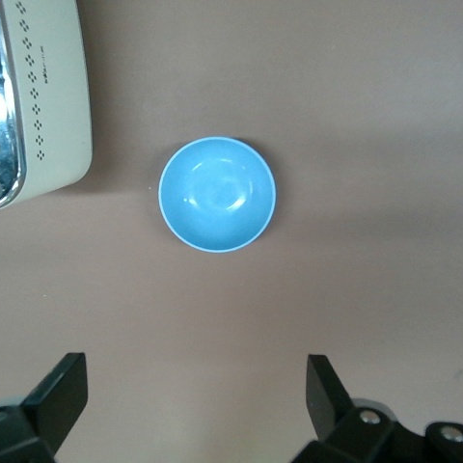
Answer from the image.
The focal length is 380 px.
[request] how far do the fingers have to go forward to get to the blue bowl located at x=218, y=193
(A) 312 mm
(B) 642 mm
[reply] A
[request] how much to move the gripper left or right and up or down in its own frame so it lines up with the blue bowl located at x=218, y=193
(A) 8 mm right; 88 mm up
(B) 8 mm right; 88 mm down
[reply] A
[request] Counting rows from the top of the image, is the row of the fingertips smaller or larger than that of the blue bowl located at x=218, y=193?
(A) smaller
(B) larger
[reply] B
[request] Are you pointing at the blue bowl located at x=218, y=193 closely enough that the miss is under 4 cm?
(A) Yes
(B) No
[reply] B
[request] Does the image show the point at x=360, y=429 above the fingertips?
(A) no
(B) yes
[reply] A
